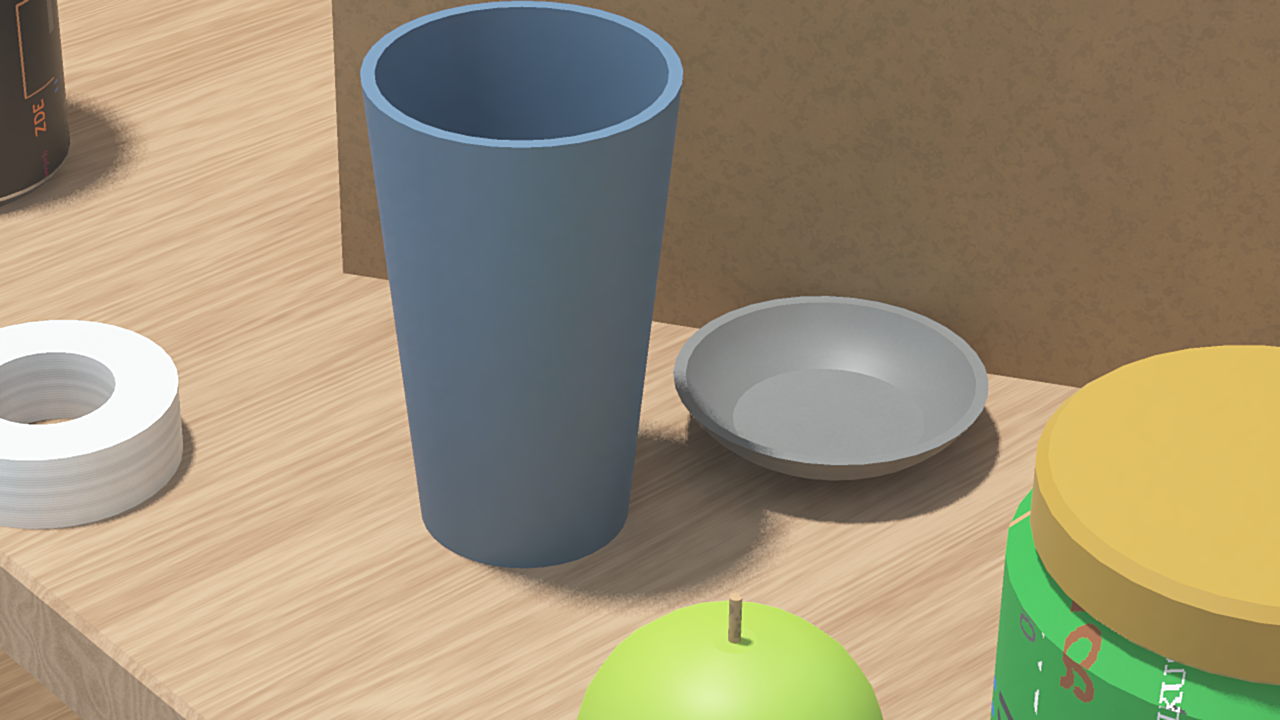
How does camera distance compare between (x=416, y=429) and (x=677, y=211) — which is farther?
(x=677, y=211)

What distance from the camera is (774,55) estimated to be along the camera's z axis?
0.766 metres

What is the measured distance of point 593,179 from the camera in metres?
0.663

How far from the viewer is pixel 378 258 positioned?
32.58 inches

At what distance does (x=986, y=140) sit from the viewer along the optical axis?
0.762 meters

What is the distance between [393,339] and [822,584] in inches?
5.73

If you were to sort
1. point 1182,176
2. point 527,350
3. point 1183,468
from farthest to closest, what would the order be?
point 1182,176 → point 527,350 → point 1183,468

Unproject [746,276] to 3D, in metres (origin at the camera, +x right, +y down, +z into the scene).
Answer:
(0.027, -0.021, 0.800)

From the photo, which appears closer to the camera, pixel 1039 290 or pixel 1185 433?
pixel 1185 433

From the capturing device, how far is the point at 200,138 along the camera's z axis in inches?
35.22

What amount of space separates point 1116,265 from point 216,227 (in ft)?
0.796

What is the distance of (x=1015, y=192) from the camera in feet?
2.517

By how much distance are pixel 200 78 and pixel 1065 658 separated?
0.475 meters

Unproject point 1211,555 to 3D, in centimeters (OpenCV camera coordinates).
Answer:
(9.0, 3.1, 50.1)

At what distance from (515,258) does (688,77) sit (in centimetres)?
12.1

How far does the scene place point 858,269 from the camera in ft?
2.592

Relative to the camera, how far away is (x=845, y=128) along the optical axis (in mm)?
771
